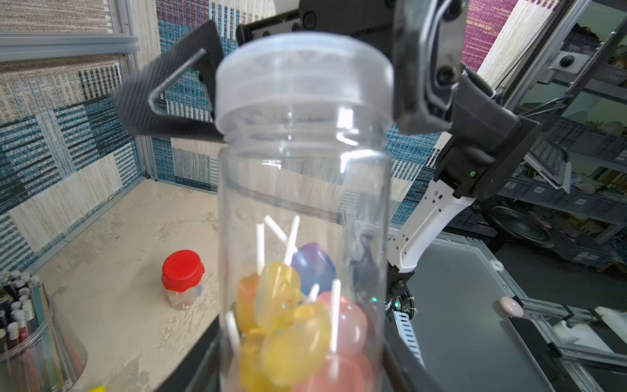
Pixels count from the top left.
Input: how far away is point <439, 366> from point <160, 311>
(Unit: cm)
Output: 59.4
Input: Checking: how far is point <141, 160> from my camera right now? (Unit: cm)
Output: 73.3
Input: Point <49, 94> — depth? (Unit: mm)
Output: 442
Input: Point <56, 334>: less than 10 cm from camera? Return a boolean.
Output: false
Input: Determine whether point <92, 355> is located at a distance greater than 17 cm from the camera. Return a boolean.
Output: true
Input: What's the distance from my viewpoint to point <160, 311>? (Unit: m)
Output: 0.436
